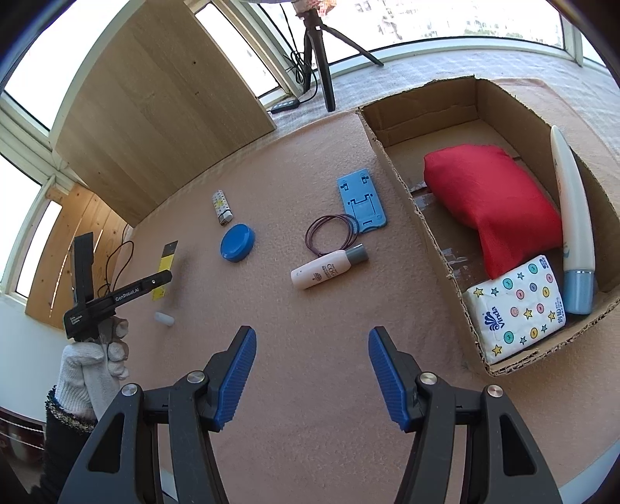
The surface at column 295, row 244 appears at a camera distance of 26 cm.
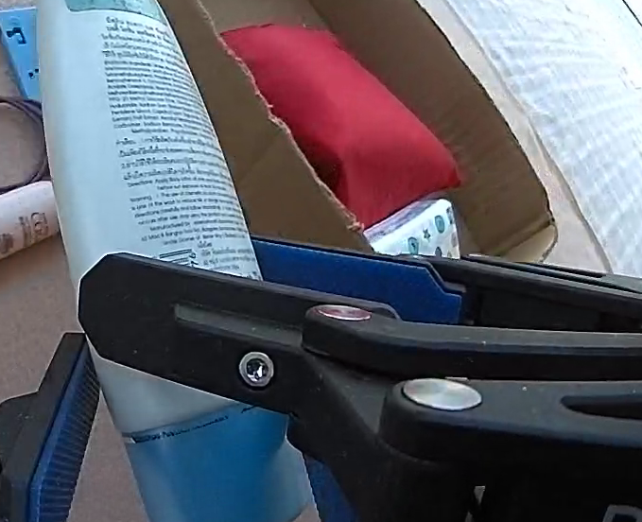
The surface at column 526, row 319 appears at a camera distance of 12 cm.
